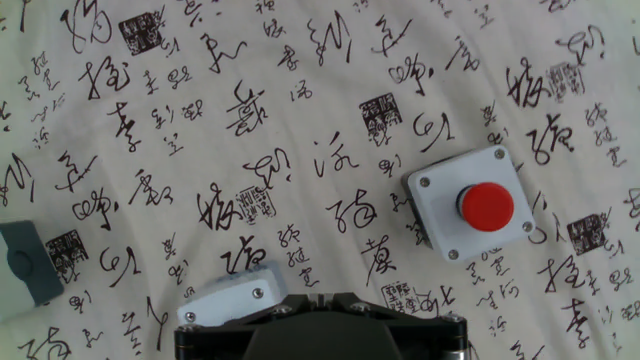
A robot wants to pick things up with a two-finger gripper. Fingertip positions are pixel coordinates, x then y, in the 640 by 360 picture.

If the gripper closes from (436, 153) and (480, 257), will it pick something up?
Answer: Yes

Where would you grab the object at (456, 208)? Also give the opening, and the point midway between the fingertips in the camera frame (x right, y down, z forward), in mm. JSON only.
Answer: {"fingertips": [[413, 223], [521, 181]], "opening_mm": 90, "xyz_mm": [112, 13, 354]}

